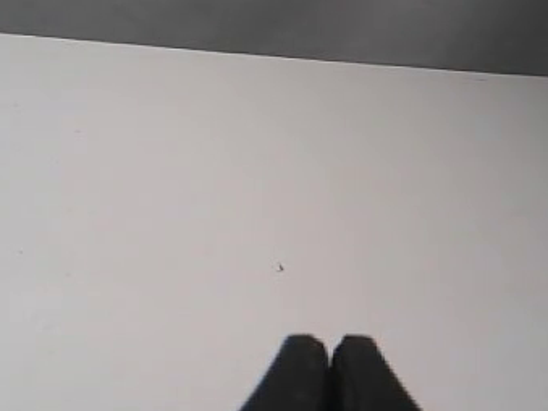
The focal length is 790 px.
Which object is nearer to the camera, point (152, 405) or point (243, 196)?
point (152, 405)

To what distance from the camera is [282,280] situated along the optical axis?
429mm

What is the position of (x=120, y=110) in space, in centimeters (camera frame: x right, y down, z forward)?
(-10.9, -6.7, 57.7)

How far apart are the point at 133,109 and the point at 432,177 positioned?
0.219m

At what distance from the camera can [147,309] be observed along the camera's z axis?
15.97 inches

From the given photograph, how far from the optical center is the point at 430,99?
0.622 meters

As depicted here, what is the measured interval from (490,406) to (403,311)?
0.071m

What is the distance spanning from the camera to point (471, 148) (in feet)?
1.847

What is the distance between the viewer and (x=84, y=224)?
0.461 metres

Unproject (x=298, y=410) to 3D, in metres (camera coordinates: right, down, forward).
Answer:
(0.003, 0.023, 0.091)

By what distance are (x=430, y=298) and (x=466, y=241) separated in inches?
2.40

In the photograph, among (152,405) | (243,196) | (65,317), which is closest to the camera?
(152,405)

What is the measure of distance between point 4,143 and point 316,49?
48.2cm

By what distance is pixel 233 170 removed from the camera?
518 millimetres

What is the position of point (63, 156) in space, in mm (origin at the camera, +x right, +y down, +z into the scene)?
(-134, -32, 521)

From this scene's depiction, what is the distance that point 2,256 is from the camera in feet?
1.424

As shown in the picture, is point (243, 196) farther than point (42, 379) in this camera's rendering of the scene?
Yes

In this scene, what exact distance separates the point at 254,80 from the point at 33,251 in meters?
0.257

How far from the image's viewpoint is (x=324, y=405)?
0.314 feet

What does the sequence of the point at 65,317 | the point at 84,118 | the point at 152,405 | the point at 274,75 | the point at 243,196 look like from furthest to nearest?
the point at 274,75 → the point at 84,118 → the point at 243,196 → the point at 65,317 → the point at 152,405

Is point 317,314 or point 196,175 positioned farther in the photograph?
point 196,175

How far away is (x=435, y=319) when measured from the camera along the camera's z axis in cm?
41.0

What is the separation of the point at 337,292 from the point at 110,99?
0.257m
